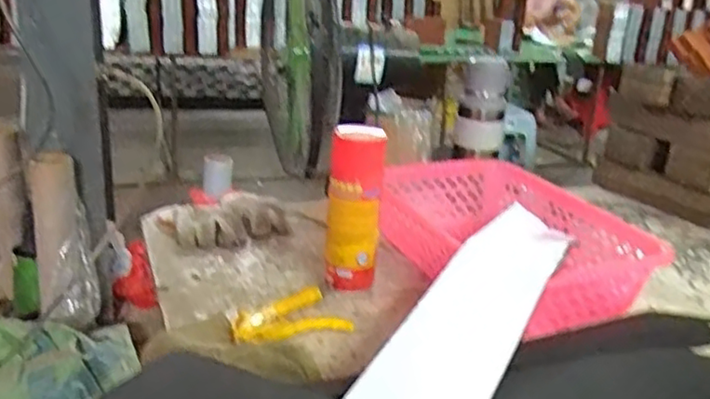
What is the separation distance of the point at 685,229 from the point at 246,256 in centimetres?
74.8

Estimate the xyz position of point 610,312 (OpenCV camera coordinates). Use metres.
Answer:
(0.308, 0.136, 0.786)

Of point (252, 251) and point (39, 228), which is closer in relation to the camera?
point (252, 251)

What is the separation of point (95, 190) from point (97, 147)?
0.335 feet

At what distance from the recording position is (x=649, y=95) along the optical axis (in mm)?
1209

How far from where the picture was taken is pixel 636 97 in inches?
48.44

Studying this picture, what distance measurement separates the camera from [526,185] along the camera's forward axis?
1.00 meters

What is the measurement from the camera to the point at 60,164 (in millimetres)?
1439

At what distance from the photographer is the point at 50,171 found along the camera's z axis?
57.01 inches

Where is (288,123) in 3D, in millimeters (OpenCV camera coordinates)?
(-111, -128, 1104)

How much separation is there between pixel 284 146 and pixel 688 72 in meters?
0.71

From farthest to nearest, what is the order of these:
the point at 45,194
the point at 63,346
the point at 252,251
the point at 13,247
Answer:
the point at 13,247 → the point at 45,194 → the point at 63,346 → the point at 252,251

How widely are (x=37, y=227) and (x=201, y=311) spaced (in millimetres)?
966

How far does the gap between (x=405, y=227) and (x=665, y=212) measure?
1.842ft

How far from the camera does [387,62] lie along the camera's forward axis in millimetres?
1108

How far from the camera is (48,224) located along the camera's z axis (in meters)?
1.51

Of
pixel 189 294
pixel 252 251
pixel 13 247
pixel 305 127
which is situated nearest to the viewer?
pixel 189 294

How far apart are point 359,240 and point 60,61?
0.92m

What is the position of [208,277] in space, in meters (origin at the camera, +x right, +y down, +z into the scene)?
(-0.180, 0.096, 0.804)

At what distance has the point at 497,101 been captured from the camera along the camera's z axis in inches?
42.27

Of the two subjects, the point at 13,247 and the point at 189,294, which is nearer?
the point at 189,294

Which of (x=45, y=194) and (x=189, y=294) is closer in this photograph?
(x=189, y=294)

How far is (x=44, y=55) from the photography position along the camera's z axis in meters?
1.35
